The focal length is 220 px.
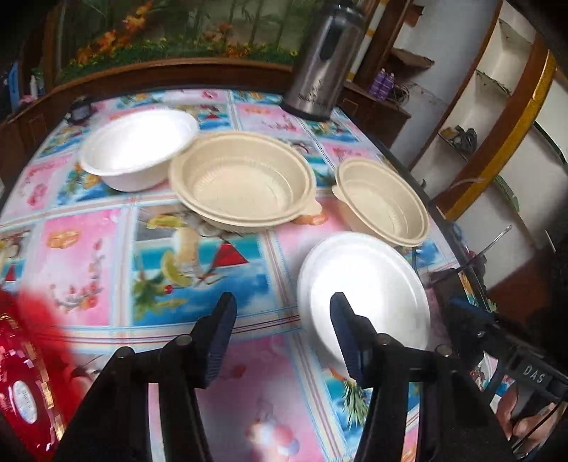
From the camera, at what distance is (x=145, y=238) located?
0.593 ft

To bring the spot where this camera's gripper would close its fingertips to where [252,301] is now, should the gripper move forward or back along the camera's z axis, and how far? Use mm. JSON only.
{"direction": "forward", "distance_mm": 48}

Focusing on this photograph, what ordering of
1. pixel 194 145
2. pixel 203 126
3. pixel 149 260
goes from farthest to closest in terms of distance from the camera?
1. pixel 203 126
2. pixel 194 145
3. pixel 149 260

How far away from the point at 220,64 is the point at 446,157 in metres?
1.391

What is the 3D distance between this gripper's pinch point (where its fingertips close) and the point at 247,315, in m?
0.057

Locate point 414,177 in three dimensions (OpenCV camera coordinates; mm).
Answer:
(857, -404, 1197)

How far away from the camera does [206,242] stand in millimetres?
199

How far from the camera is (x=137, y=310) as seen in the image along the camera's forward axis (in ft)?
0.470

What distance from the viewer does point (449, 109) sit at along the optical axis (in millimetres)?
779

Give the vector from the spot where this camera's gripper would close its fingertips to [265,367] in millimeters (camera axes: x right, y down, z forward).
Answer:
(-14, 65, 18)

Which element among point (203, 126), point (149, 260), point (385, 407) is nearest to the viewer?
point (385, 407)

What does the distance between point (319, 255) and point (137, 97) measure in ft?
1.790

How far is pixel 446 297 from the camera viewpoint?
236mm

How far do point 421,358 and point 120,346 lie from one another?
0.195m

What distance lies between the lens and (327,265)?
0.587 ft

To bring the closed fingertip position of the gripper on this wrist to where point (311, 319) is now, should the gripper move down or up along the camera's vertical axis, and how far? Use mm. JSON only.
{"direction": "down", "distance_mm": 21}

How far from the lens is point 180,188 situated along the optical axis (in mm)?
166

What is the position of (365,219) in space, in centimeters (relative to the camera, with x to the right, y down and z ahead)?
(8.3, -2.0, 21.1)

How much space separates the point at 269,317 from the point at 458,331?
25.5cm

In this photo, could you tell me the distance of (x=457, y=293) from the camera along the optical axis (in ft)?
0.790

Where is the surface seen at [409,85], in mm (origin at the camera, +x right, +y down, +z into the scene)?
(962, -1175, 1149)

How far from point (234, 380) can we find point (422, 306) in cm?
17.3

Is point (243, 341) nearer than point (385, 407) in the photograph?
No

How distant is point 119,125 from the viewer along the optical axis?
0.664 ft

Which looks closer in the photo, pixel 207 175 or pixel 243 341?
pixel 243 341

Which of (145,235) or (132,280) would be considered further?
(145,235)

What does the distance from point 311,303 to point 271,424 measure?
0.102 meters
